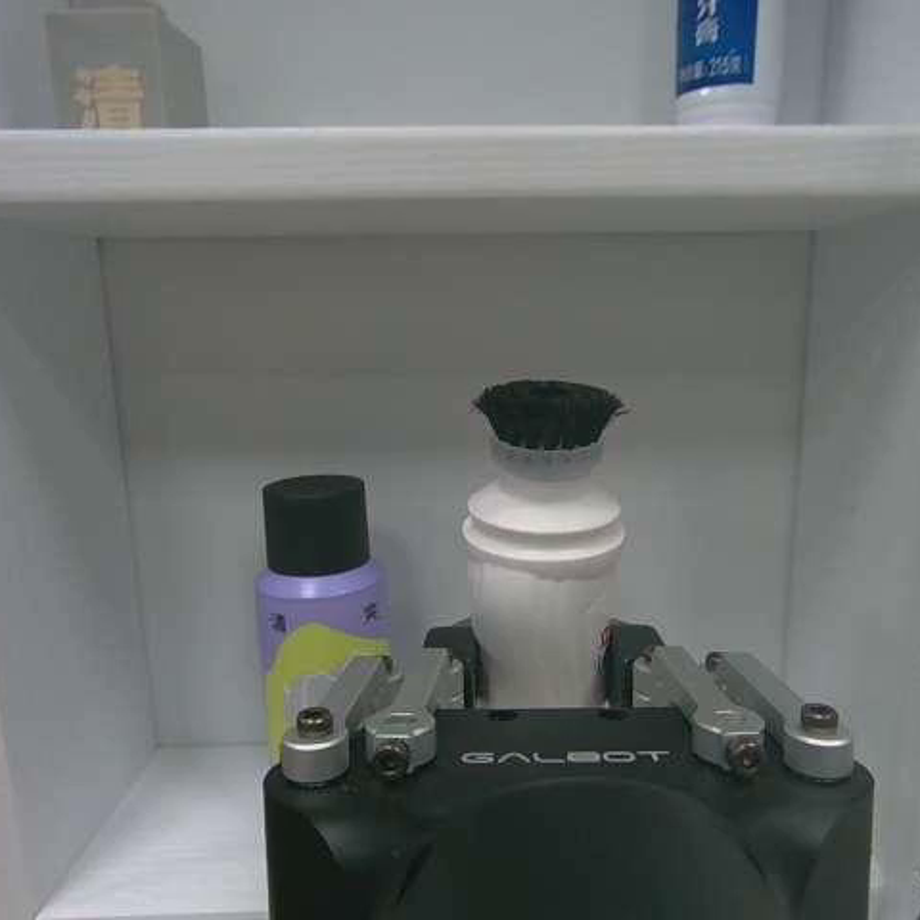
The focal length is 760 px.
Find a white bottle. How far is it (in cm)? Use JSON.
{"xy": [731, 39], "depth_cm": 23.7}
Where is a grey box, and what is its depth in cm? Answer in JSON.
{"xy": [125, 68], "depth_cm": 22.0}
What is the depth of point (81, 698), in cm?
25.3
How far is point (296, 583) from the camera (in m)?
0.243
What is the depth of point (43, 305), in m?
0.240
